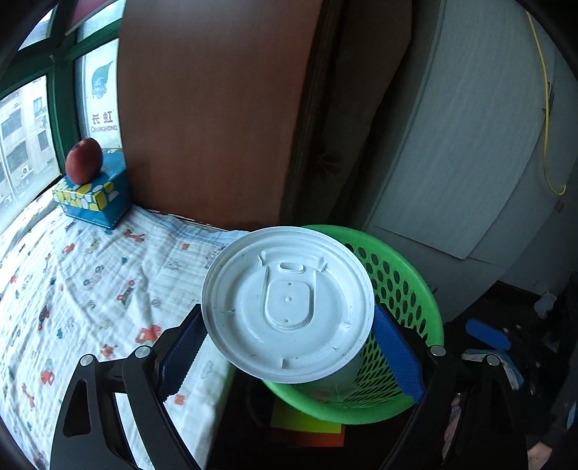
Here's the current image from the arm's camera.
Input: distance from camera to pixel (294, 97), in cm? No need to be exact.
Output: From the viewpoint of this photo, pixel (294, 97) is 21 cm away.
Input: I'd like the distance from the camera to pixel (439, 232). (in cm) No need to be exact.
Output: From where the picture was taken, pixel (439, 232) is about 52 cm away.
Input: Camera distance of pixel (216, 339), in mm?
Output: Pixel (216, 339) is at a depth of 103 mm.
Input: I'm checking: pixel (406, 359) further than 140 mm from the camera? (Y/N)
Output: N
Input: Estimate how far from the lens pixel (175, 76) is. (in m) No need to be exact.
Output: The range from the camera to pixel (175, 76) is 0.20 m.
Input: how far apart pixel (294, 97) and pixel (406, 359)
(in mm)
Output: From pixel (294, 97) to pixel (406, 359) it is 251 mm.
